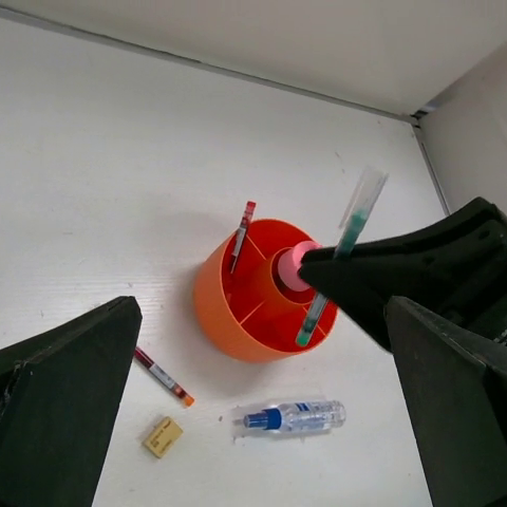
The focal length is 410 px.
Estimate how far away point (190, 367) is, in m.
0.445
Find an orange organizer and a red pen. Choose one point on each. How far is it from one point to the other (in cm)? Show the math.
Orange organizer: at (250, 316), depth ≈ 43.3 cm
Red pen: at (154, 372), depth ≈ 41.6 cm
Offset across the image ≈ 11.0 cm
Depth offset = 43.3 - 41.6 = 1.7 cm
Straight-line distance = √(offset across the image² + depth offset²) = √(11.0² + 1.7²) = 11.1 cm
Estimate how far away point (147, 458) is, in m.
0.390
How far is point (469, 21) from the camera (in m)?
0.677
